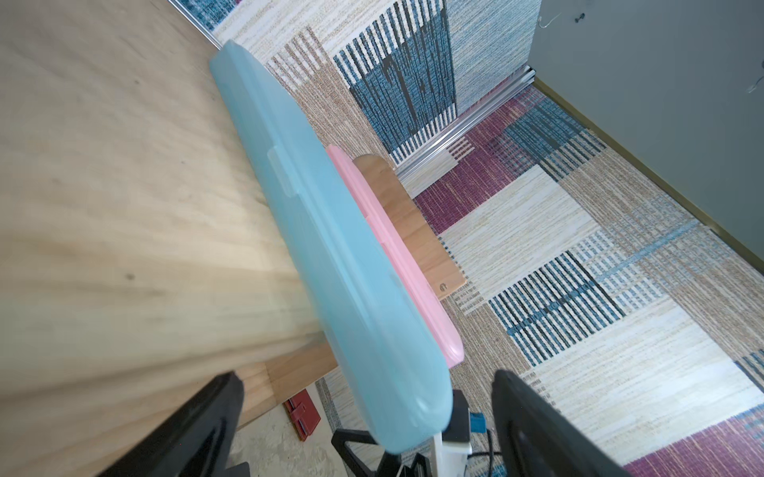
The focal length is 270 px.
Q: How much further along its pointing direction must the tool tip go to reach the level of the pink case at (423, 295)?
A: About 9.2 centimeters
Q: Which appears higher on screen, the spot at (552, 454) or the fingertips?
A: The fingertips
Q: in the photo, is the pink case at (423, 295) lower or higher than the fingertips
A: Higher
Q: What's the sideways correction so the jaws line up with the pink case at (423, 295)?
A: Right: 3.9 centimeters
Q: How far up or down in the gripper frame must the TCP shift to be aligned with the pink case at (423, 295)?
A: Down: 3.9 centimeters
